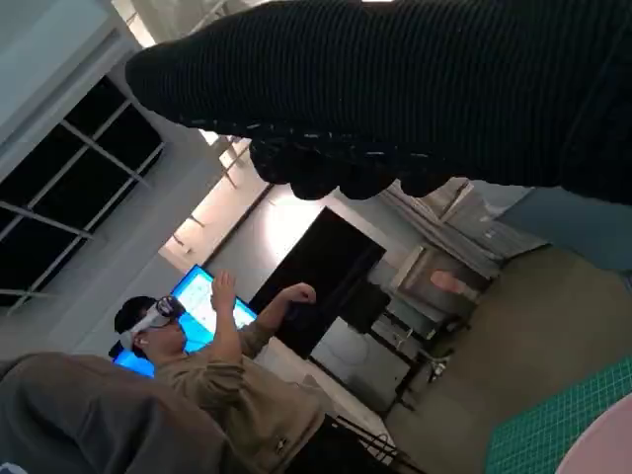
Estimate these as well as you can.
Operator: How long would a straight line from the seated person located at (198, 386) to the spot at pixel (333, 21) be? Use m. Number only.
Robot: 0.966
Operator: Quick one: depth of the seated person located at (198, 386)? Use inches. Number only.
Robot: 35.8
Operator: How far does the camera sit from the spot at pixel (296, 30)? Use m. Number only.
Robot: 0.064
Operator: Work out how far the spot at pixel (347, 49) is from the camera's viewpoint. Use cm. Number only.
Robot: 6.1
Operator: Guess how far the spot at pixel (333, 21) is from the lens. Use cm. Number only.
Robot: 6.2
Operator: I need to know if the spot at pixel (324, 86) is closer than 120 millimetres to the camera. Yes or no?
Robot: Yes
